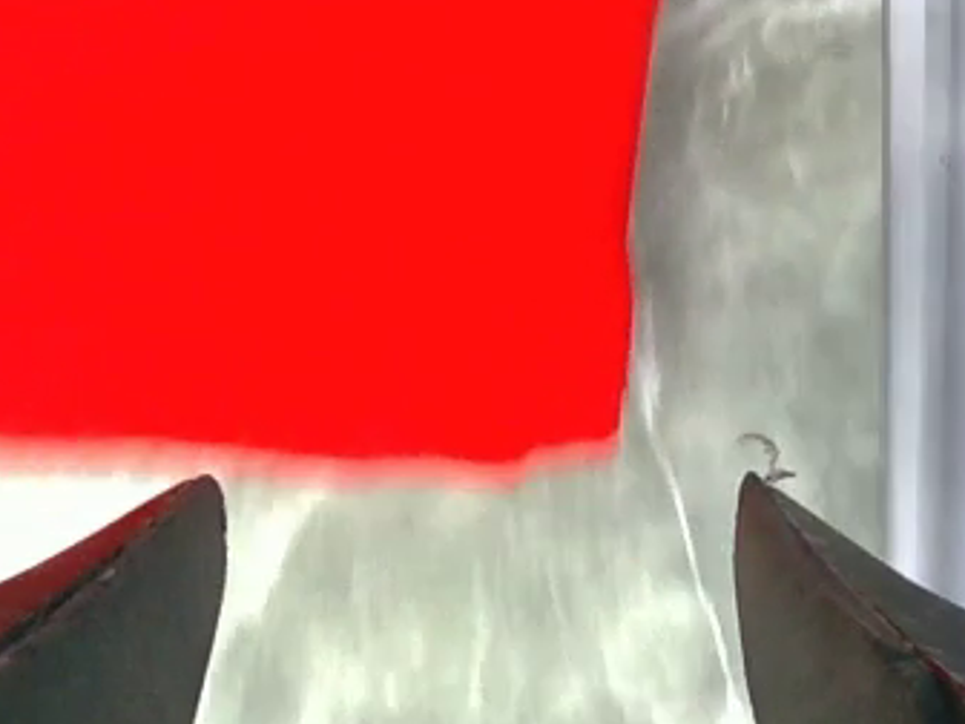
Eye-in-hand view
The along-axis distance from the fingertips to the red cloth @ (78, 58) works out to 0.11m.
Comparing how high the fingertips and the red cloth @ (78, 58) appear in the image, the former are lower.
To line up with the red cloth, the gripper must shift left.
